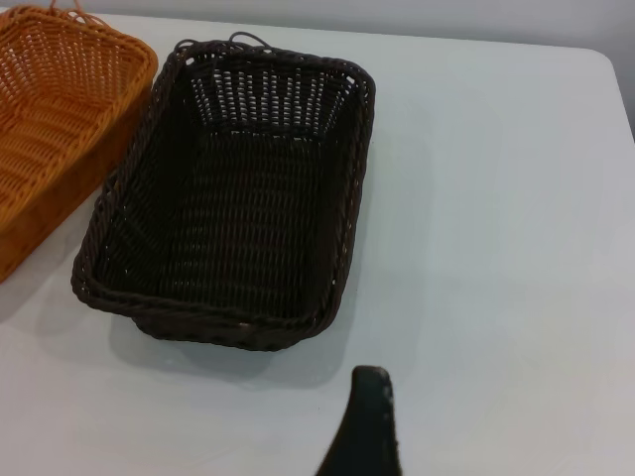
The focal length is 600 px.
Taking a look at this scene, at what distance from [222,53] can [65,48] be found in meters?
0.199

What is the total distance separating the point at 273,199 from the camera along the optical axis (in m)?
0.607

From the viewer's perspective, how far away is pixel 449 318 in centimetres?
53.5

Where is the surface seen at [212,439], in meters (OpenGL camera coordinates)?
(-0.078, -0.155, -0.478)

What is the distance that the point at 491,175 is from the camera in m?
0.630

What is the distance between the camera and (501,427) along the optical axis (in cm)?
48.1

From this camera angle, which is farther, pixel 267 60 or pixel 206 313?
pixel 267 60

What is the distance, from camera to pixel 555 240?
582 mm

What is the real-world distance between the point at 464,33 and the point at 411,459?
1.832 ft

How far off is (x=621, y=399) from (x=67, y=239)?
0.512 meters

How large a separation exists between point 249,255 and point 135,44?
0.871 feet

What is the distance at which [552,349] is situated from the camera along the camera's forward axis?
1.700 ft

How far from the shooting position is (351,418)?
103 mm

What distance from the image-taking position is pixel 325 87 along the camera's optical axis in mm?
605

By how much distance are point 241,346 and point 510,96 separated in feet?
1.406

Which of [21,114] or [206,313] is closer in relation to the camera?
[206,313]

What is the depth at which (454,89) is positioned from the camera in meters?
0.705

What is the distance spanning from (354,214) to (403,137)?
0.210 meters

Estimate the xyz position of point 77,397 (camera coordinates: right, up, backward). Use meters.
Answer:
(-0.192, -0.126, -0.499)

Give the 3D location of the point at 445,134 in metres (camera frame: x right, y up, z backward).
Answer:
(0.146, 0.120, -0.664)

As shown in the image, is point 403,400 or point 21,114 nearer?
point 403,400
